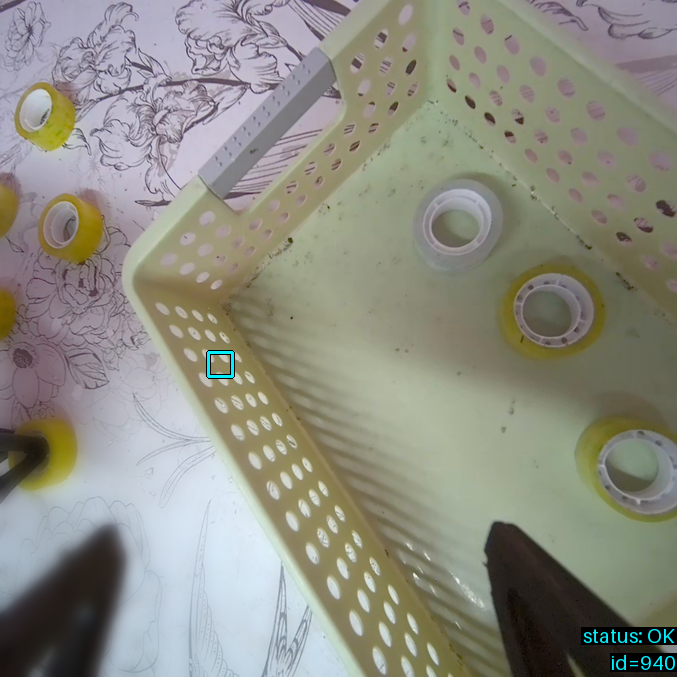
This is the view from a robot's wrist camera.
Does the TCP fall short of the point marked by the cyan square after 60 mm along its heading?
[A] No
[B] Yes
[B] Yes
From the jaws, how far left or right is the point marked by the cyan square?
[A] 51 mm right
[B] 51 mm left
[B] 51 mm left
